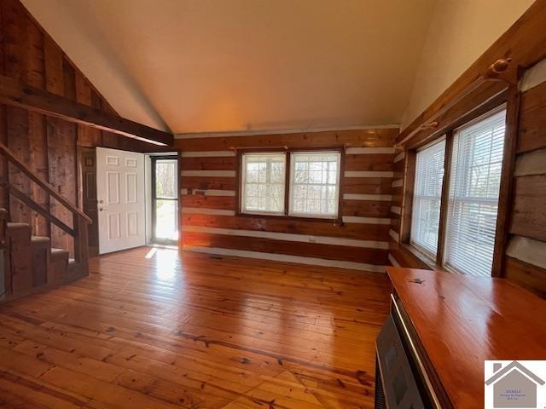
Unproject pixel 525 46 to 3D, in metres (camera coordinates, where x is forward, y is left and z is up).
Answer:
(1.19, -1.19, 0.74)

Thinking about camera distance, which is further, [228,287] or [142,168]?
[142,168]

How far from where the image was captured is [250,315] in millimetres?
2561

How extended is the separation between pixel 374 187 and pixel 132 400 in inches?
147

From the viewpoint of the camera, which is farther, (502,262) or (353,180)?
(353,180)

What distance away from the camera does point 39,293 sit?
297cm

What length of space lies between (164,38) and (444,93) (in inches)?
127

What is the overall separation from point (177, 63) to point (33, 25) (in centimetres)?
204

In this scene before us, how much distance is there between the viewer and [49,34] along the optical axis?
3.59 m

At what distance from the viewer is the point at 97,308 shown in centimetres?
265

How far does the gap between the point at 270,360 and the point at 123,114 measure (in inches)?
182

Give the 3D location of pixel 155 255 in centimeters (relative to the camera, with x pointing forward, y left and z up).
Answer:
(475, 220, -95)

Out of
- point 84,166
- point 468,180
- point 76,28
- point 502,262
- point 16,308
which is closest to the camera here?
point 502,262

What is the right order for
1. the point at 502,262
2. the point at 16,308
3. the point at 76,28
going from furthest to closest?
the point at 76,28, the point at 16,308, the point at 502,262

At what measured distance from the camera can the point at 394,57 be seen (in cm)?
293

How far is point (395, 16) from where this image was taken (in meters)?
2.57

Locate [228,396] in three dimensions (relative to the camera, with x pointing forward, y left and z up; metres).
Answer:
(1.56, 0.28, -1.19)

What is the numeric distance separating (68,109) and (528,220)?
4.23m

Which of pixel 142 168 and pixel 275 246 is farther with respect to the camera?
pixel 142 168

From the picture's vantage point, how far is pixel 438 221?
2.29 m

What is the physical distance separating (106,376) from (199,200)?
348cm

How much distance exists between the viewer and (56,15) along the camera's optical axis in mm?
3270

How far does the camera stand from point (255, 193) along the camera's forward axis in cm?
464
